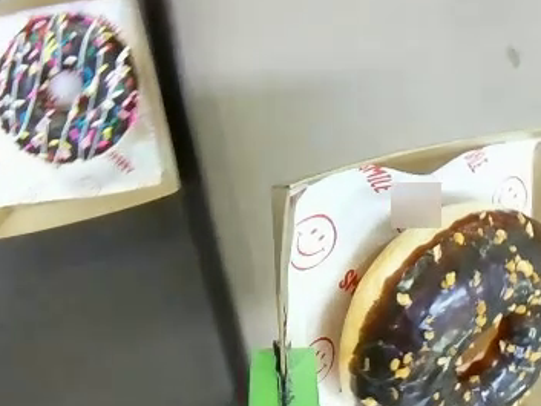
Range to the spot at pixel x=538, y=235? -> 16.7 centimeters
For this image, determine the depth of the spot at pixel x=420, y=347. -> 15.3 centimeters
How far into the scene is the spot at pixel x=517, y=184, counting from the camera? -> 18.2 centimeters
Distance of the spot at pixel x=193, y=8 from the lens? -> 35.1 centimeters
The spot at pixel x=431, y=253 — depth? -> 15.6 centimeters
